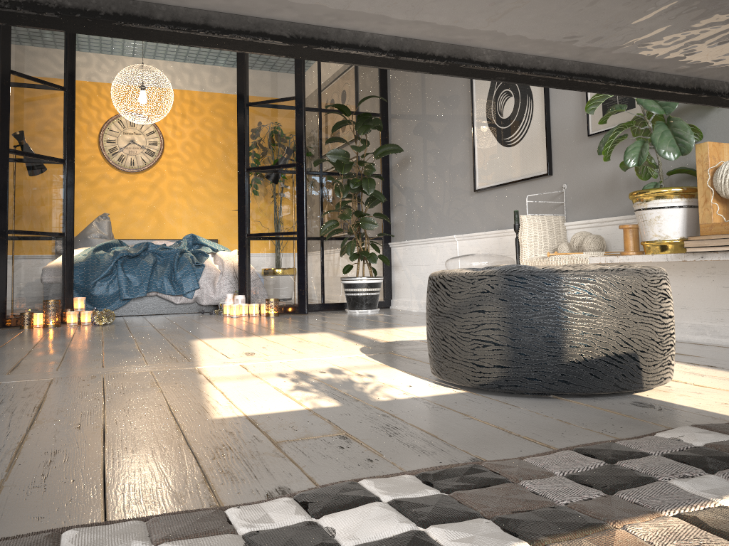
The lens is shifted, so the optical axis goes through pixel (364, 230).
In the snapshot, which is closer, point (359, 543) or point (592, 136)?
point (359, 543)

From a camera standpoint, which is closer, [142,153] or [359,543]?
[359,543]

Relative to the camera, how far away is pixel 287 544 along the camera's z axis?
74 cm

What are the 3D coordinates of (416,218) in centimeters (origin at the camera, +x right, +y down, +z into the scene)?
(44, -10, 534)

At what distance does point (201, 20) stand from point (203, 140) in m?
7.89

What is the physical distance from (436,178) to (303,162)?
1070mm

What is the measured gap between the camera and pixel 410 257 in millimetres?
5426

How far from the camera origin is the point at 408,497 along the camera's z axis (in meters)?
0.89

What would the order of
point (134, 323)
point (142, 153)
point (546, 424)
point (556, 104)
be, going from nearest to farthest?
point (546, 424) < point (556, 104) < point (134, 323) < point (142, 153)

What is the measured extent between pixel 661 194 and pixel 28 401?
2.41 m

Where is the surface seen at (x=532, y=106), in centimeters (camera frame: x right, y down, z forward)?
(103, -76, 387)

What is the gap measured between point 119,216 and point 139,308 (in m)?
2.38

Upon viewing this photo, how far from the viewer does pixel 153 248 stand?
224 inches

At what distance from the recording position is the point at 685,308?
9.40ft

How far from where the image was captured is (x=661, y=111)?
2.48 metres

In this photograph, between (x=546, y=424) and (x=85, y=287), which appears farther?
(x=85, y=287)

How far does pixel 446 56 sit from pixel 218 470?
38.8 inches

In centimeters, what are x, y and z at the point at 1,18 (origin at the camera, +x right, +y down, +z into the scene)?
(-14, -8, 25)

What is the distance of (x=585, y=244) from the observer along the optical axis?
10.5 feet

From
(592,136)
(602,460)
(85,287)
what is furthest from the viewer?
(85,287)

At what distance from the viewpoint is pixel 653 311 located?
167 cm

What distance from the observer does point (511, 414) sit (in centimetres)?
147

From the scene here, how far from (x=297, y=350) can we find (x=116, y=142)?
18.2ft
